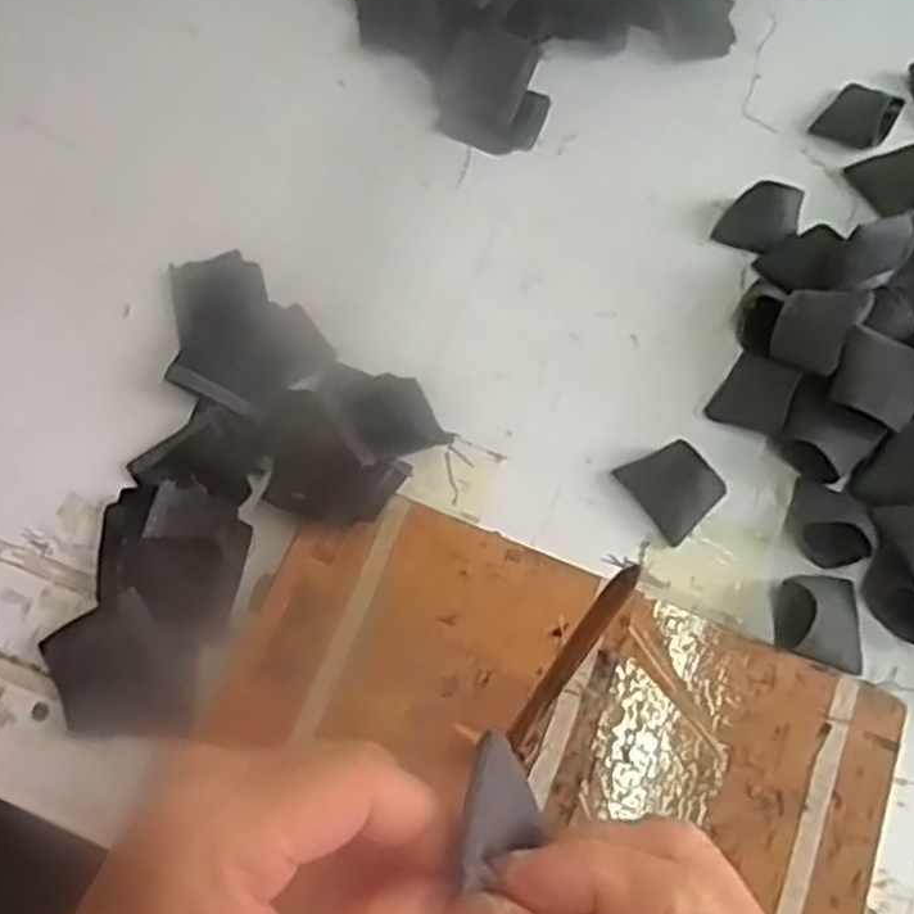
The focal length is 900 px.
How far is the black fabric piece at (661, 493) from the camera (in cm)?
42.0
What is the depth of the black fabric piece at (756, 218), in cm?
47.7
